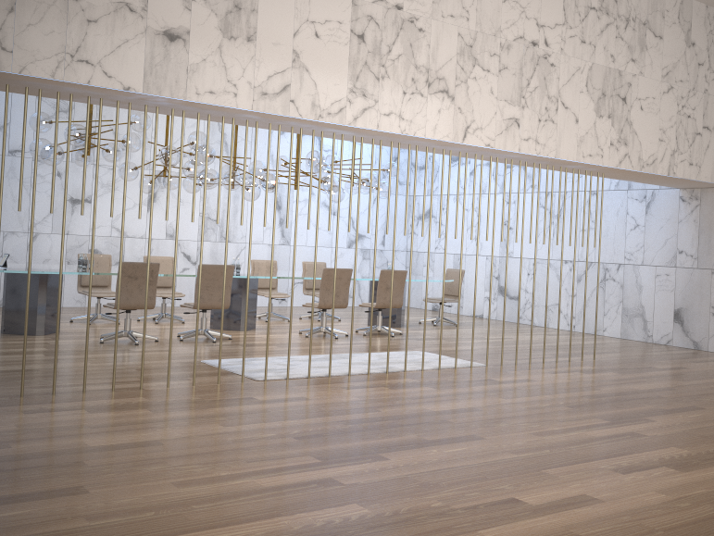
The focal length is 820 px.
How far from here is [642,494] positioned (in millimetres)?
4684

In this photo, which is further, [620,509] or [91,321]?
[91,321]

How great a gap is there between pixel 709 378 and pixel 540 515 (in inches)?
240

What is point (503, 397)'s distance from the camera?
760 centimetres

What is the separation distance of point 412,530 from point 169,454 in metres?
1.87

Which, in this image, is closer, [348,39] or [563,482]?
[563,482]

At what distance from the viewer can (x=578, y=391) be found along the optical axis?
815 cm

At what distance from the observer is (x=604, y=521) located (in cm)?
419

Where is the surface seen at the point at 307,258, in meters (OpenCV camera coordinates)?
(-1.01, -0.20, 17.11)

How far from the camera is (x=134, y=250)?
15.1 m

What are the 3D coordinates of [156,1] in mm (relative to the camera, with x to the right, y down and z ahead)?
(-1669, -2219, 6845)

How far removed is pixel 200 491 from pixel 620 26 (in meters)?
8.30

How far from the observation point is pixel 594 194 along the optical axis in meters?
14.1

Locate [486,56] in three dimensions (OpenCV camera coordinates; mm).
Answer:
(1434, -2337, 8941)

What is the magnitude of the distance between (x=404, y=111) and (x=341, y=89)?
0.79m

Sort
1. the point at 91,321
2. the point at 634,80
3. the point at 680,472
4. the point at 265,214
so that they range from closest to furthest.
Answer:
1. the point at 680,472
2. the point at 265,214
3. the point at 634,80
4. the point at 91,321

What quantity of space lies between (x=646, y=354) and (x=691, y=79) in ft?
12.9

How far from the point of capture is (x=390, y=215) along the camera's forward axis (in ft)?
59.8

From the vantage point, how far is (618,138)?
10.3m

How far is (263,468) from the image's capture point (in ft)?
16.1

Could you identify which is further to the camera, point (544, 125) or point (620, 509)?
point (544, 125)

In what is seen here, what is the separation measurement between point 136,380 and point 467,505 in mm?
4182

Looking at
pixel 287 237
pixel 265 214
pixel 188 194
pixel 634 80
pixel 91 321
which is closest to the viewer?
pixel 265 214
